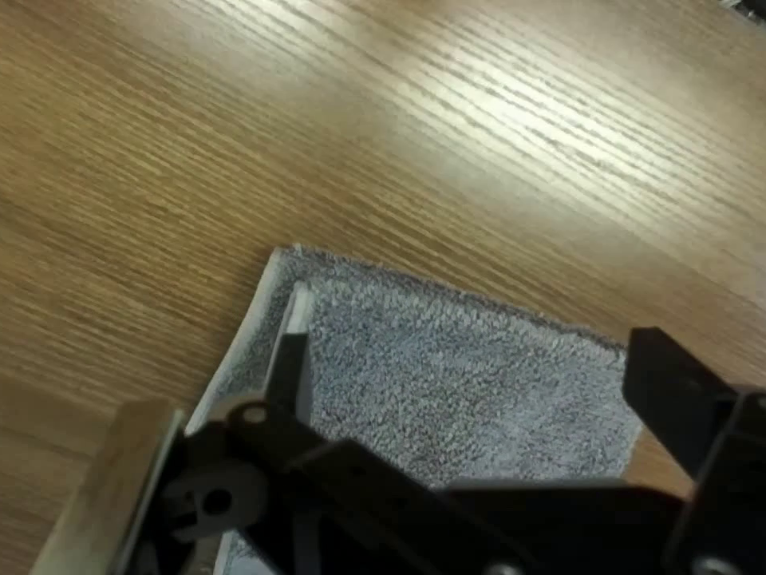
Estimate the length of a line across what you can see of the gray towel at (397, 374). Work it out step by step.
Physical span ≈ 20.7 cm
Opposite edges: (235, 337), (639, 429)
Span in pixels = √((639 - 235)² + (429 - 337)²) = 414 px
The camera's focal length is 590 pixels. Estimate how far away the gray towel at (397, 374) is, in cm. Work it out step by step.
Depth = focal length × physical span / span in pixels = 590 × 20.7 / 414 = 29.5 cm
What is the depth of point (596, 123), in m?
0.276
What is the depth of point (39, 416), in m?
0.271
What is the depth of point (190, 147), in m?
0.258
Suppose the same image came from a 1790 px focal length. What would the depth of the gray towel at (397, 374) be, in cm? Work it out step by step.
Depth = focal length × physical span / span in pixels = 1790 × 20.7 / 414 = 89.5 cm
